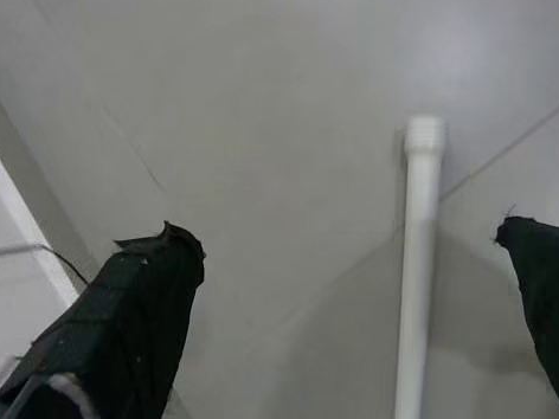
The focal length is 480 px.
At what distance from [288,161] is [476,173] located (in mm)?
226

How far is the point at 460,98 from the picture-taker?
0.542 meters

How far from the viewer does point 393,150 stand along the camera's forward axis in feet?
1.839

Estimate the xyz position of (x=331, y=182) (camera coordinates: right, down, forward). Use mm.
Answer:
(64, -33, 583)

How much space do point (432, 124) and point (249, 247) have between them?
0.267 metres

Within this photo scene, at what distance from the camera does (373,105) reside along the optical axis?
576 millimetres

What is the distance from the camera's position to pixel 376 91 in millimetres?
577

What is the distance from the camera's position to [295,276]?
1.917ft

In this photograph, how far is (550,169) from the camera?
1.642 ft

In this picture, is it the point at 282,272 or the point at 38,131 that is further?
the point at 38,131

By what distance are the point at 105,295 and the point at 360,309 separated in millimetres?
504

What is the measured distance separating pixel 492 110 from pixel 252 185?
30.1cm

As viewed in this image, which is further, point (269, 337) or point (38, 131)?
point (38, 131)

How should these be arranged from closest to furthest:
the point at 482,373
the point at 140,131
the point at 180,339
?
the point at 180,339 < the point at 482,373 < the point at 140,131

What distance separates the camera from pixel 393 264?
54.6 centimetres

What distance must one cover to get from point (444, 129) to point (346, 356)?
286mm

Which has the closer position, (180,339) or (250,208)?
(180,339)

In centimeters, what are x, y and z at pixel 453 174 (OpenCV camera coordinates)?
(19.8, -4.0, 53.4)

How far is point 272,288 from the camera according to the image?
0.592m

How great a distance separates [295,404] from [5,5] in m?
0.811

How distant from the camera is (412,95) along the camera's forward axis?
561 millimetres

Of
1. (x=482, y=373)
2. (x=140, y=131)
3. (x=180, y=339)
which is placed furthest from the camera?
(x=140, y=131)

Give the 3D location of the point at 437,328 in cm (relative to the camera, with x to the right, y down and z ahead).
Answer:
(17.5, 13.1, 52.1)
